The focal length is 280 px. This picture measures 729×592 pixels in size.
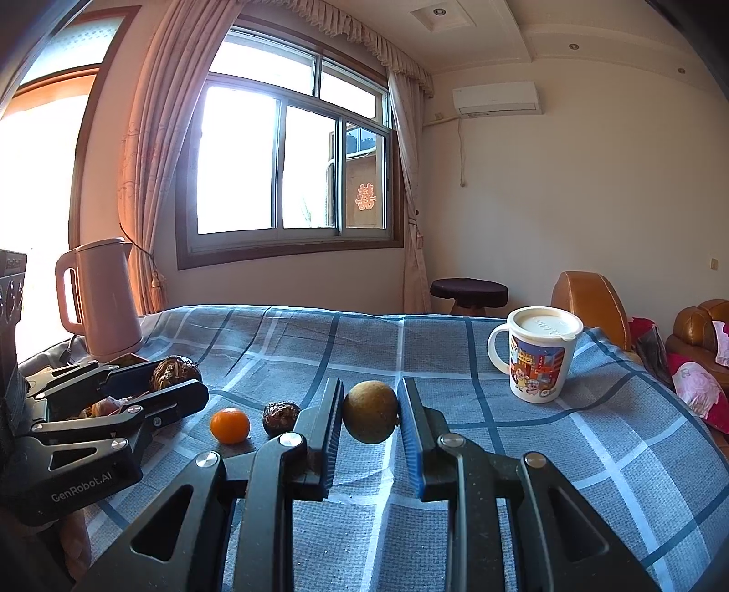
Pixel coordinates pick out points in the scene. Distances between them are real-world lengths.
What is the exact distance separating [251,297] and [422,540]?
4.728ft

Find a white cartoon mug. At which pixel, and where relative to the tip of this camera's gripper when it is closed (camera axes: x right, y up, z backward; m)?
(537, 360), offset (0.188, -0.015, -0.138)

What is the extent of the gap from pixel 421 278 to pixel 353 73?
75.24 inches

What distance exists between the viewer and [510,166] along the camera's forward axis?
1.913m

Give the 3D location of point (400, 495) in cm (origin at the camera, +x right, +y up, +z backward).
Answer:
(2.5, -13.5, -17.7)

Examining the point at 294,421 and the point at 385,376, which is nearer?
the point at 294,421

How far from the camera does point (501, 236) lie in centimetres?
213.8

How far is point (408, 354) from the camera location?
391 mm

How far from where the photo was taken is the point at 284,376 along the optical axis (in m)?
0.359

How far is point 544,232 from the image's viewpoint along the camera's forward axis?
6.170 ft

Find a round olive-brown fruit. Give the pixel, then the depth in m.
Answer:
(369, 411), 0.106 m

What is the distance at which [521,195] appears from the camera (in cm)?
192.8

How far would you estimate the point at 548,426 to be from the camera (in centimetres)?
24.0

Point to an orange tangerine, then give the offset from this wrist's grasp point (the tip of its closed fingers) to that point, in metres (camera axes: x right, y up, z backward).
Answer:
(230,425), offset (-0.128, -0.067, -0.094)

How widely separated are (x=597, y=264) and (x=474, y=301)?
3.701ft

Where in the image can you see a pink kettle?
(105,301)

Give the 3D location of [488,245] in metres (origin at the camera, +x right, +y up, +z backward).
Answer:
(1.051, 0.594, -2.231)

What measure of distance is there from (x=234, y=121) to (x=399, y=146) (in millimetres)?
1458

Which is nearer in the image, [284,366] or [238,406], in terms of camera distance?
[238,406]

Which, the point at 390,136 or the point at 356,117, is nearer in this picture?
the point at 356,117

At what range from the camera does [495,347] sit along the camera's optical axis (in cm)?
35.8
